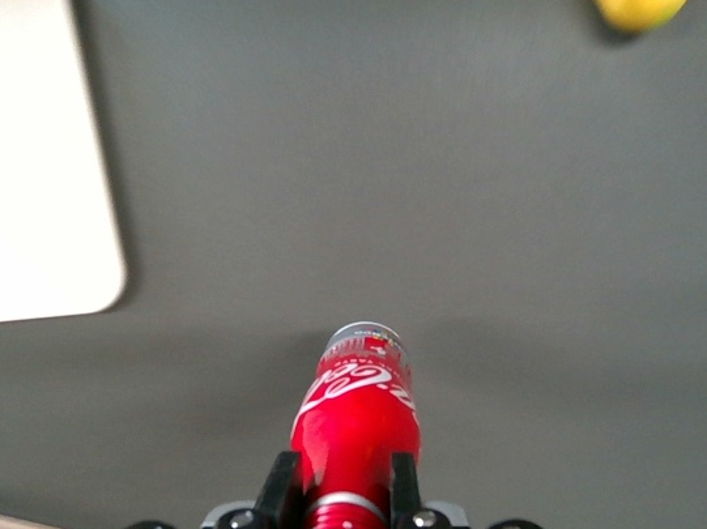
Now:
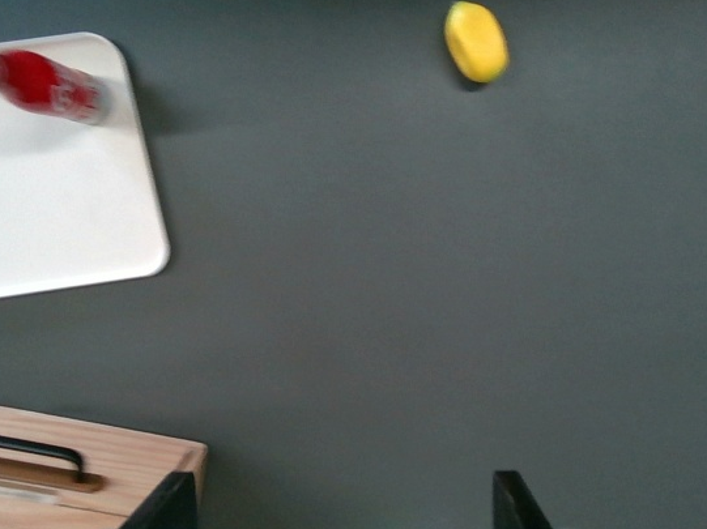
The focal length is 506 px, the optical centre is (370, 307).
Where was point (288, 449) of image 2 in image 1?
out of view
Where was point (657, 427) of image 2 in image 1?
out of view
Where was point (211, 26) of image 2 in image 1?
out of view
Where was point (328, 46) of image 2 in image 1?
out of view
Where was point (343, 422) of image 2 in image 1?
out of view
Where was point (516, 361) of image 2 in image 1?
[666, 470]
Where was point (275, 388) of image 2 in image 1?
hidden
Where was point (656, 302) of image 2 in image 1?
out of view
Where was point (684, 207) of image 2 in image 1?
out of view
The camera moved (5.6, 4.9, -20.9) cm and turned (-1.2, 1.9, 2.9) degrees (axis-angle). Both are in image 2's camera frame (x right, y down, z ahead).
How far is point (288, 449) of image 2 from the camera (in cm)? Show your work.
Same point in image 1: out of view, so can't triangulate
Depth by eye ≈ 65.6 cm
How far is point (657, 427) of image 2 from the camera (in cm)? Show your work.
Same point in image 1: out of view, so can't triangulate
Depth by eye ≈ 67.3 cm
